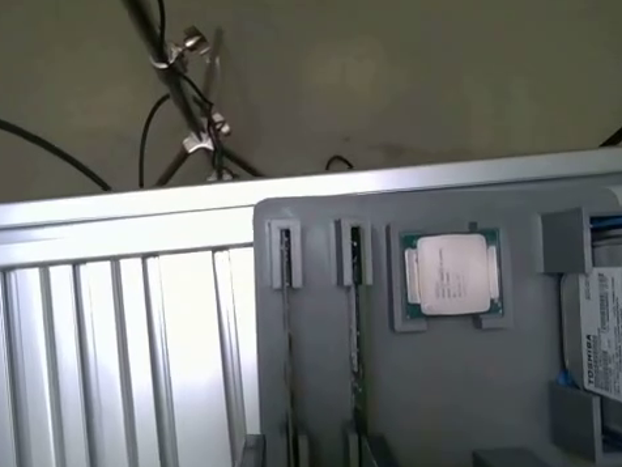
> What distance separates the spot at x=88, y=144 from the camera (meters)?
1.123m
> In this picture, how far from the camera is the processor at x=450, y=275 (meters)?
0.276m
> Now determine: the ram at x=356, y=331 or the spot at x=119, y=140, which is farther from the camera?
the spot at x=119, y=140
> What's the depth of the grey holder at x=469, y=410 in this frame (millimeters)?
286mm
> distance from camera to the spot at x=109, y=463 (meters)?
0.275m
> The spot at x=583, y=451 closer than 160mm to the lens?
no
